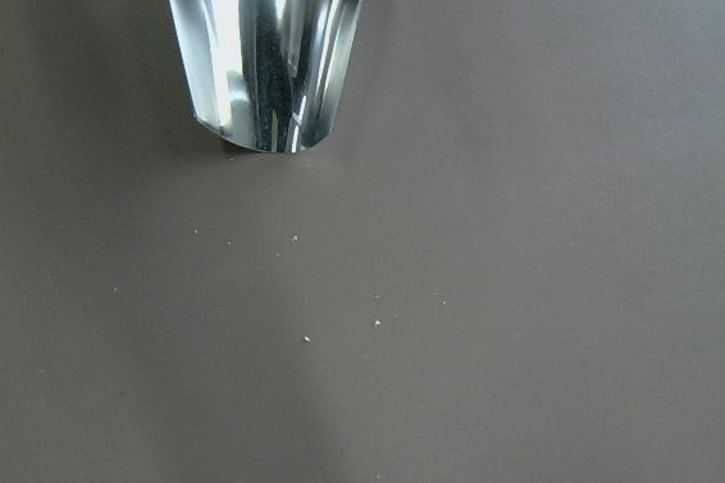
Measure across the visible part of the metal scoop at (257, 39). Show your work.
Actual span ≈ 8.4 cm
Edges: (178, 39), (352, 39)
Span in pixels = 352 − 178 = 174 px
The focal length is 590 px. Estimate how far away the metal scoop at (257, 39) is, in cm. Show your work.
Distance from the camera = focal length × actual span ÷ span in pixels = 590 × 8.4 ÷ 174 = 28.5 cm
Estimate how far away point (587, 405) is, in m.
0.332
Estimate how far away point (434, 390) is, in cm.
33.0
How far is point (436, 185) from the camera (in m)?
0.322
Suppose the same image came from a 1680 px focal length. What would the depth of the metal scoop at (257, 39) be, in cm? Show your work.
Distance from the camera = focal length × actual span ÷ span in pixels = 1680 × 8.4 ÷ 174 = 81.1 cm
